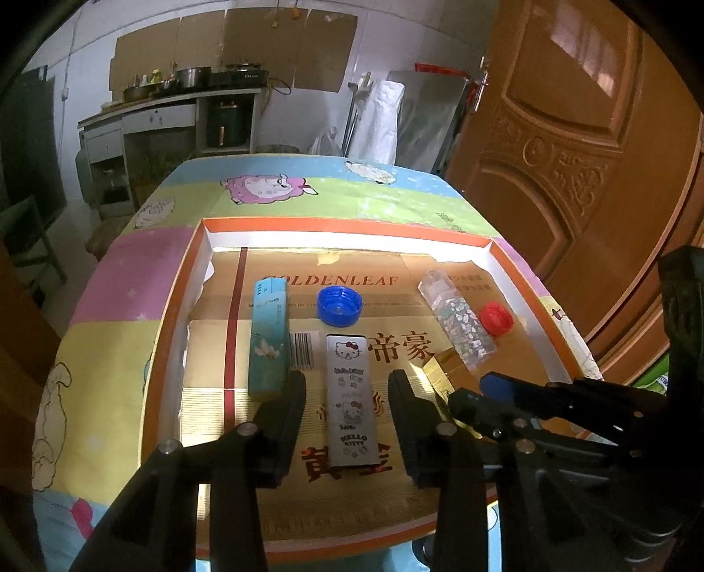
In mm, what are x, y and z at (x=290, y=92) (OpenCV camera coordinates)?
(-388, -1420, 1340)

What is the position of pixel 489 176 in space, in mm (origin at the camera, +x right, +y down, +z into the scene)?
(453, -422, 714)

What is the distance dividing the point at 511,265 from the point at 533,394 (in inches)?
6.48

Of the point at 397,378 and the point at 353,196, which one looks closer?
the point at 397,378

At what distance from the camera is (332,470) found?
0.393 ft

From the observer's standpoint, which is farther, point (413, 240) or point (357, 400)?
point (413, 240)

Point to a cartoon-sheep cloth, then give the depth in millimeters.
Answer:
(264, 189), 317 millimeters

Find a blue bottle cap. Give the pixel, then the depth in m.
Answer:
(339, 305), 0.178 m

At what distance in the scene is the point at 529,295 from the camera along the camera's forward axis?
0.221 metres

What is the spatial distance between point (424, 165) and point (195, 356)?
141.6 centimetres

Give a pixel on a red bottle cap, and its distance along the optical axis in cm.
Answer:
[496, 318], 20.5 cm

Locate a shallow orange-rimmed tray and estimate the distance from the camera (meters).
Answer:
(521, 284), 0.231 meters

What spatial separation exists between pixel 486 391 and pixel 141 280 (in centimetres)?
27.2

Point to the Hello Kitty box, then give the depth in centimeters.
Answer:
(351, 396), 13.7 centimeters

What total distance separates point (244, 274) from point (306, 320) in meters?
0.068

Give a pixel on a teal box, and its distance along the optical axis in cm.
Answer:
(269, 339), 14.7 cm

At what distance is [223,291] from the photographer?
0.606 feet

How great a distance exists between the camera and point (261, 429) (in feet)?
0.254

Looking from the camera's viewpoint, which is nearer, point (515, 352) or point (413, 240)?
point (515, 352)

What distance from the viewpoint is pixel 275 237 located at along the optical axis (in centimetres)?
22.0

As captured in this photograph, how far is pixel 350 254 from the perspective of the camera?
242mm

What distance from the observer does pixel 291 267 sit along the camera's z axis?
8.50 inches

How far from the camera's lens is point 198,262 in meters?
0.182
